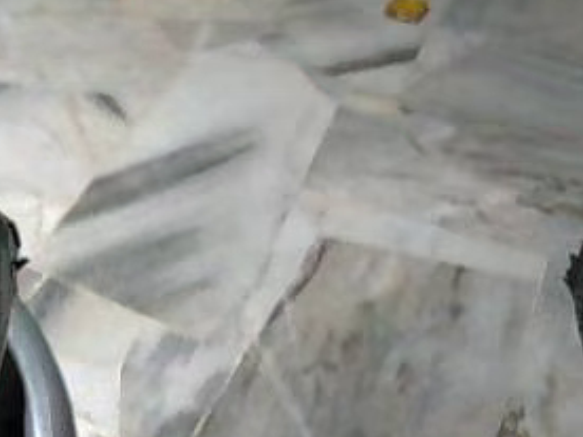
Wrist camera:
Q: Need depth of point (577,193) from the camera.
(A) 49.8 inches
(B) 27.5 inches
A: (A) 49.8 inches
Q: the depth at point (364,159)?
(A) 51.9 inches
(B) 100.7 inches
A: (A) 51.9 inches
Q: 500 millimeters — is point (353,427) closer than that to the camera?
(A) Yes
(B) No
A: (B) No
